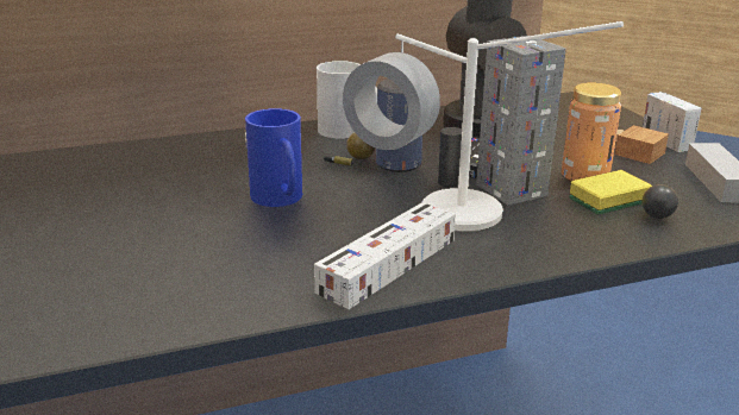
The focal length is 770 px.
Query: how about the block at (x=721, y=173), is it farther than 2100mm from the camera
a: No b: Yes
Result: a: No
Query: How far is the point at (x=632, y=130) from where the picture was taken?
a: 1172mm b: 2491mm
Result: a: 1172mm
Query: Is the ball at (x=659, y=201) or the point at (x=379, y=159) the nearer one?
a: the point at (x=379, y=159) b: the ball at (x=659, y=201)
Result: b: the ball at (x=659, y=201)
Query: How far away does the point at (x=248, y=139) sit from the point where this was shot?
a: 972mm b: 1511mm c: 626mm
Result: a: 972mm
Query: What's the z-distance of the point at (x=656, y=209) from the camera?
a: 955mm b: 4120mm c: 1984mm
Result: a: 955mm
Query: So how far is the block at (x=721, y=173) from the point at (x=10, y=151)?
a: 670mm b: 1146mm
Result: b: 1146mm
